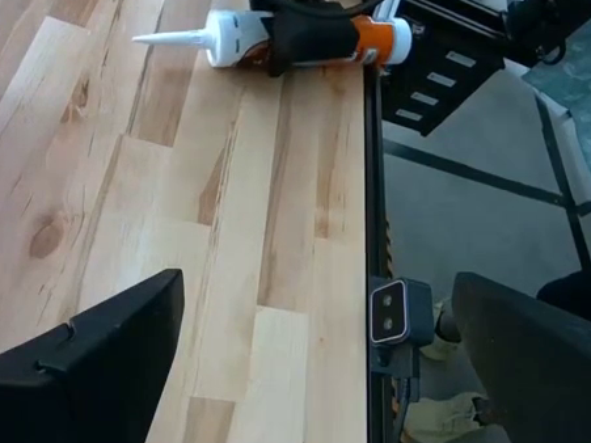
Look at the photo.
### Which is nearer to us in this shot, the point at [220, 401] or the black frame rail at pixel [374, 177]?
the point at [220, 401]

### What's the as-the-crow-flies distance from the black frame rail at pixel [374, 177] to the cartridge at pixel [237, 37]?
186 millimeters

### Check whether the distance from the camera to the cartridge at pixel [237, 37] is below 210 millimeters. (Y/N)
N

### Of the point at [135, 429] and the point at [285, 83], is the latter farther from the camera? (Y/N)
Y

